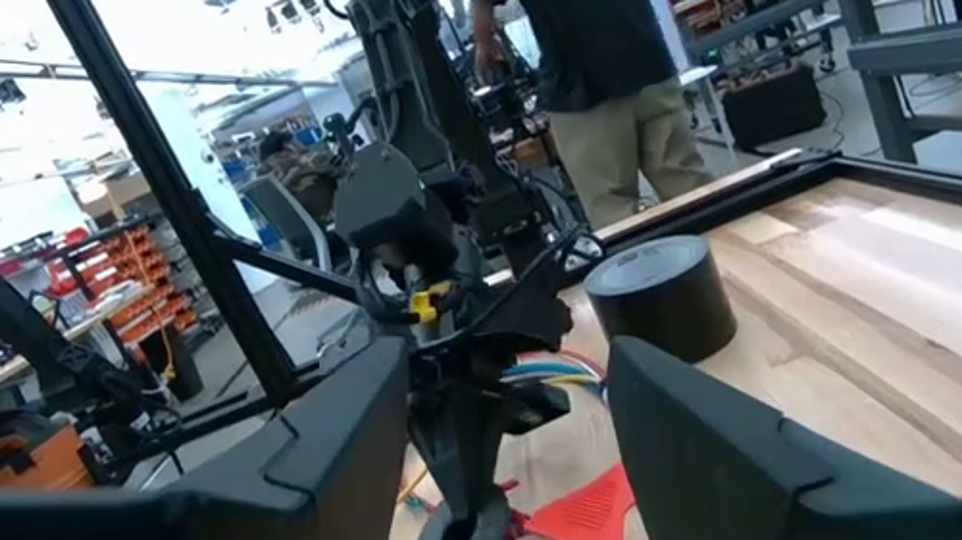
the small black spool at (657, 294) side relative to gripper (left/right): Right.
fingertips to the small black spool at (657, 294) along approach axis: 333 mm.
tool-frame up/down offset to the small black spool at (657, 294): 138 mm down.
